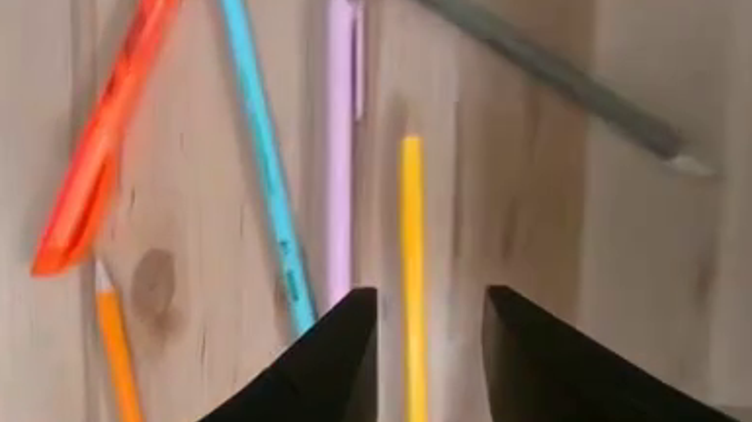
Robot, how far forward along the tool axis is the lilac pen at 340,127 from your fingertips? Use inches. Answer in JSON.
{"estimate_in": 4.8}
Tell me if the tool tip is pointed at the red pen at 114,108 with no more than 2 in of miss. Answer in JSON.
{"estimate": false}
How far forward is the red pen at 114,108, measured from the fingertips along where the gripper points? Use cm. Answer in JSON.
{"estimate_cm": 12.7}
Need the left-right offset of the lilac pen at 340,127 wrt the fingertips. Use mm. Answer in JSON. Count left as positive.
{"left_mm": 23}
